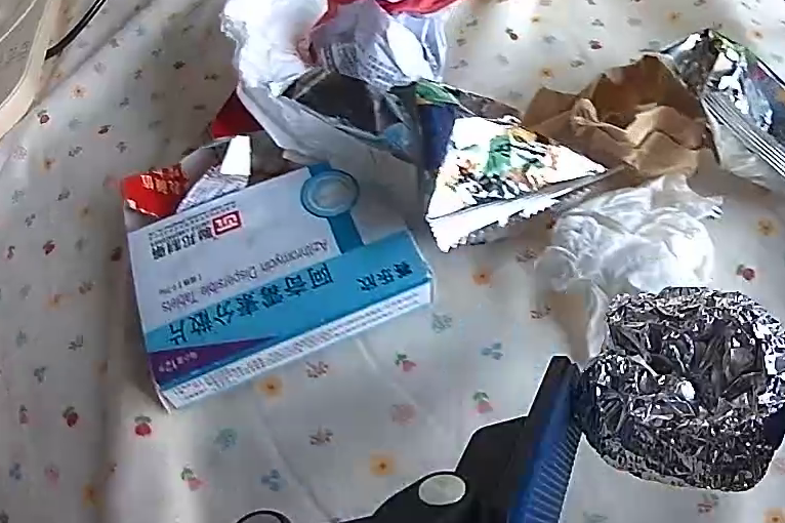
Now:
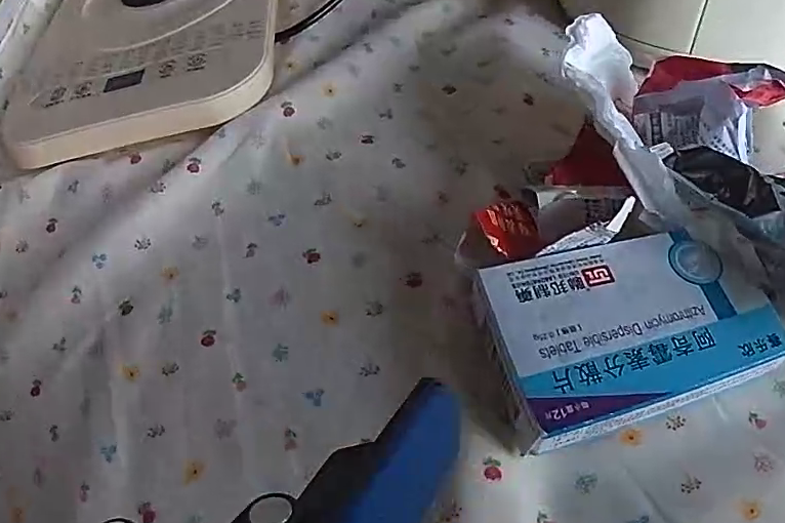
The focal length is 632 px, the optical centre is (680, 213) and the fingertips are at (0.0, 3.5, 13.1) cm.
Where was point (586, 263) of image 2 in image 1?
[219, 211]
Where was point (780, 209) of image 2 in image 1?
[400, 121]
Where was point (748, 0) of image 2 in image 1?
out of view
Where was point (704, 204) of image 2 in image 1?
[330, 130]
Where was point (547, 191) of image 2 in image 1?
[206, 145]
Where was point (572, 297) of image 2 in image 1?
[200, 248]
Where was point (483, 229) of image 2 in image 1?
[128, 194]
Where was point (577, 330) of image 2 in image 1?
[196, 280]
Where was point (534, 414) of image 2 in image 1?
[152, 368]
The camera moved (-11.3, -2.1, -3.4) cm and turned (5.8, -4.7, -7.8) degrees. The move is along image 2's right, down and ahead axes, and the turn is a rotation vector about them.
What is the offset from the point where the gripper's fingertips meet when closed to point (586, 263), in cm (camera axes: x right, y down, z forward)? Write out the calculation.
Same point in image 1: (219, 211)
Lens distortion: too large to triangulate
Depth by eye ≈ 22.6 cm
Right of the camera = (x − centre x) × depth / focal length = (586 − 680) × 22.6 / 632 = -3.4 cm
Down from the camera = (y − centre y) × depth / focal length = (263 − 213) × 22.6 / 632 = 1.8 cm
Offset = (right, down, depth) − fingertips = (-3.4, 1.8, 22.6) − (0.0, 3.5, 13.1) = (-3.4, -1.7, 9.5) cm
Between the fingers? no
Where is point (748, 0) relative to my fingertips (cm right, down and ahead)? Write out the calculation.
Same point in image 1: out of view, so can't triangulate
Depth by eye ≈ 33.3 cm
Right of the camera ≈ 3.8 cm
Down from the camera ≈ -11.7 cm
Offset = (right, down, depth) − fingertips = (3.8, -11.7, 33.3) − (0.0, 3.5, 13.1) = (3.8, -15.2, 20.2) cm
Between the fingers? no
